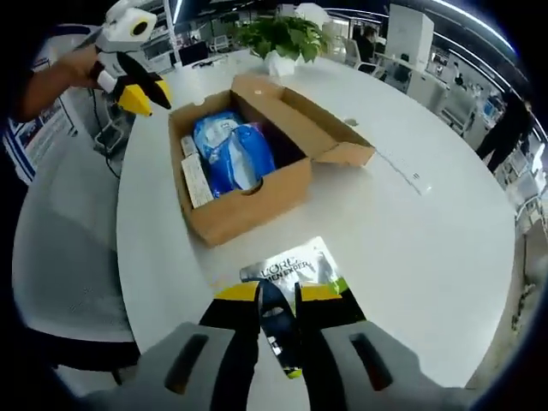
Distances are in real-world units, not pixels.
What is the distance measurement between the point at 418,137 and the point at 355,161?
349mm

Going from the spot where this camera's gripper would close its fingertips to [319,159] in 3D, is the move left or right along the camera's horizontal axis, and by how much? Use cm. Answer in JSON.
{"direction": "right", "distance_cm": 4.1}

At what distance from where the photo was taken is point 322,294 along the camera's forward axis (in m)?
0.086

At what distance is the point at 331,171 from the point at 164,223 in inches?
12.11

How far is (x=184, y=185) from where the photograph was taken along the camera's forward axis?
222 mm

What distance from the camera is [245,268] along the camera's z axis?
22.3cm

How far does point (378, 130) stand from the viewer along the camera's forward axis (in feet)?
1.283

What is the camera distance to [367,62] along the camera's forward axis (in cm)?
175.1

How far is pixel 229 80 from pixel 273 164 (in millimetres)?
652

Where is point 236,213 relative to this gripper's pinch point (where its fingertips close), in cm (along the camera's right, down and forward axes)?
(-5.5, -4.3, 7.8)

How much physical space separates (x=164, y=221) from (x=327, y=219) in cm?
26.6

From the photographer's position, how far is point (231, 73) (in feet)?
2.391

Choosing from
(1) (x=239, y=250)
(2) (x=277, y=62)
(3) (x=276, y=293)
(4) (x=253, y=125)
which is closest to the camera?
(3) (x=276, y=293)

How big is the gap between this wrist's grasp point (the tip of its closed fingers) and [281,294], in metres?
0.093

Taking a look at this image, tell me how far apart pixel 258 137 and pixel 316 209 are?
13.9 centimetres

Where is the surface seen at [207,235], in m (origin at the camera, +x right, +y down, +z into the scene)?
(-0.082, 0.040, 0.208)

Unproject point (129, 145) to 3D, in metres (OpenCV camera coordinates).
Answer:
(-0.473, -0.185, 0.426)

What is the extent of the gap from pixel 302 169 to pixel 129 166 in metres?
0.454

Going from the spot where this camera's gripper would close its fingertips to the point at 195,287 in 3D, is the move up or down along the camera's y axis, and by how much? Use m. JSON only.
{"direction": "down", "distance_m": 0.059}

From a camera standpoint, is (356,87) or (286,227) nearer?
(286,227)

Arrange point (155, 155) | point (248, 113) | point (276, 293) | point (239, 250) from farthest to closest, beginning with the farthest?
1. point (155, 155)
2. point (248, 113)
3. point (239, 250)
4. point (276, 293)

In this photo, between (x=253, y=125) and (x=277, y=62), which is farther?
(x=277, y=62)

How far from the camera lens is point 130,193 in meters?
0.308

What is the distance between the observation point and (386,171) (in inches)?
12.21

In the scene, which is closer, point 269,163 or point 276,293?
point 276,293

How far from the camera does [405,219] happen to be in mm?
249

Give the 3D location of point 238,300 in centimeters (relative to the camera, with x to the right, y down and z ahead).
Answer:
(-1.9, 5.1, 8.3)
